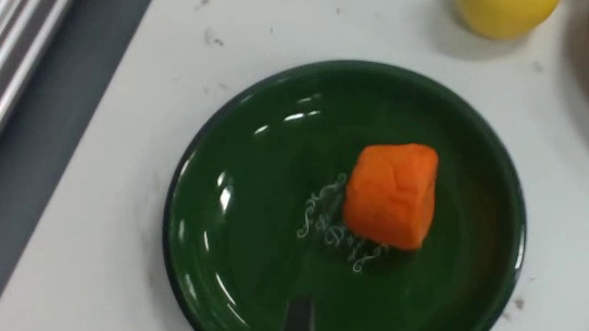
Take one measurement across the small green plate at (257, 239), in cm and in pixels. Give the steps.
Actual span: about 22.0 cm
Edge pixels: (170, 186), (522, 253)
Span in the image = sqrt((522 - 170)^2 + (253 - 186)^2) = 358 px
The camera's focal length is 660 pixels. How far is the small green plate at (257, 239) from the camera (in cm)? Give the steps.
Distance = focal length * actual span / span in the image = 660 * 22.0 / 358 = 40.6 cm
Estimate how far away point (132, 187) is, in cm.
45.6
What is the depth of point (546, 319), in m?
0.405
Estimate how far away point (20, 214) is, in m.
0.464
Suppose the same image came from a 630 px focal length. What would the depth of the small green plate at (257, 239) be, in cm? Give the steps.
Distance = focal length * actual span / span in the image = 630 * 22.0 / 358 = 38.7 cm
